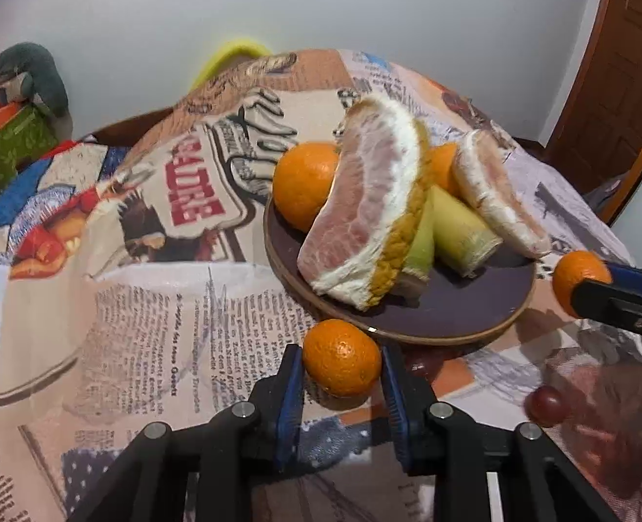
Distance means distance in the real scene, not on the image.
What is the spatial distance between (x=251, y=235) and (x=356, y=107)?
102mm

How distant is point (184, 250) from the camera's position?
0.564ft

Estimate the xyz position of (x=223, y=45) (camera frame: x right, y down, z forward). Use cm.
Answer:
(-43.9, -93.0, 99.9)

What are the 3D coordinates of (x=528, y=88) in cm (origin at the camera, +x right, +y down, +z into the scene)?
(133.0, -118.0, 138.6)

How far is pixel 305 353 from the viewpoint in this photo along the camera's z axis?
4.45 inches

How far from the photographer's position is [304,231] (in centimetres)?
18.7

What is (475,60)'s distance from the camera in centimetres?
123.9

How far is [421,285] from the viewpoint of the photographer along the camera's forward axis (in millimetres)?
149

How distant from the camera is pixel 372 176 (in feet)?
0.45

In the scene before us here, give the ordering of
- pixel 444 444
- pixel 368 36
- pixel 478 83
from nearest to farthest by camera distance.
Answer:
pixel 444 444
pixel 368 36
pixel 478 83

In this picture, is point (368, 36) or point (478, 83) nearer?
point (368, 36)

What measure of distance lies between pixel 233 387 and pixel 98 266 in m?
0.13

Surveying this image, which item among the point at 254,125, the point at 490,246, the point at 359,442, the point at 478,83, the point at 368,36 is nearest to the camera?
the point at 359,442

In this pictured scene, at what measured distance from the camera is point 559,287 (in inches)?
4.47

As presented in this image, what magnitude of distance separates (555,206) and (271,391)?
355 millimetres

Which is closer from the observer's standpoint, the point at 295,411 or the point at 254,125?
the point at 295,411

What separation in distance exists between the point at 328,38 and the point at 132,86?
2.989ft

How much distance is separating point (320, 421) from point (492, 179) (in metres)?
0.18

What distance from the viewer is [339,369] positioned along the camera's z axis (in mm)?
104

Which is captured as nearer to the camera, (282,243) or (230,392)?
(230,392)

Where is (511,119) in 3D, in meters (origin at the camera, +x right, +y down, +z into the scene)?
(1.276, -1.002, 1.593)

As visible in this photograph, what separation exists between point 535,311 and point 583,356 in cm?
5.1

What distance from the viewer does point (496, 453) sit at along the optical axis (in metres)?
0.06
